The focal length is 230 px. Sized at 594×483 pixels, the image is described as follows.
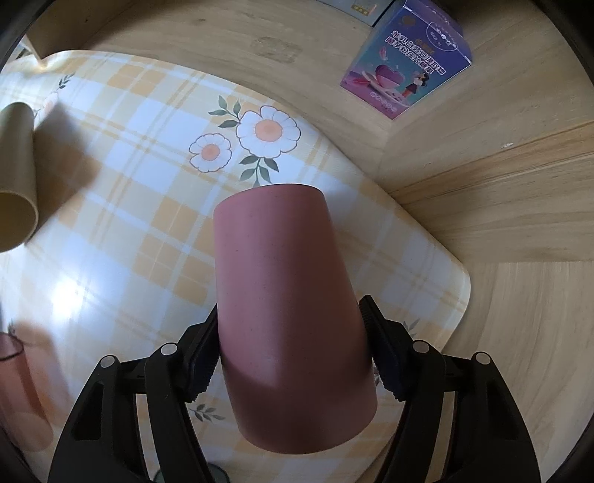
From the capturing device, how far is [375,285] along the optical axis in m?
0.147

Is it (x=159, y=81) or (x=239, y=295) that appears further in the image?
(x=159, y=81)

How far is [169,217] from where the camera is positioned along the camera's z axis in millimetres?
119

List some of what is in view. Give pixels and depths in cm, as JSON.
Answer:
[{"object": "pink cup", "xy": [293, 320], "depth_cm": 7.5}]

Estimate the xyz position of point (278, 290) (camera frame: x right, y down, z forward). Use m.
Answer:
(-0.005, 0.015, 0.078)

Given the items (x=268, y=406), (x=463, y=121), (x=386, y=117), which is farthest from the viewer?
(x=386, y=117)

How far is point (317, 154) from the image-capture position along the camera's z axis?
0.455 feet

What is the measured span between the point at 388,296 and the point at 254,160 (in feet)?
0.419

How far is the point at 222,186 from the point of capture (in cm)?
12.7

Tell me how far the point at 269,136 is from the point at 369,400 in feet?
0.500

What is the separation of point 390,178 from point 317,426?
0.554 ft

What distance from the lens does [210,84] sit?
124 mm

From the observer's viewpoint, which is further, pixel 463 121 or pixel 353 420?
pixel 463 121

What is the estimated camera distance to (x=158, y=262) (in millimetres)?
116

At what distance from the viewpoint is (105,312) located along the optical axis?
0.340ft

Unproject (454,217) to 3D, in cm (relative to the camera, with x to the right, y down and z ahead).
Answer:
(12.0, -2.2, 14.0)

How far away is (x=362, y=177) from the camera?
0.470 ft

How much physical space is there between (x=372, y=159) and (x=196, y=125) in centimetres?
14.4
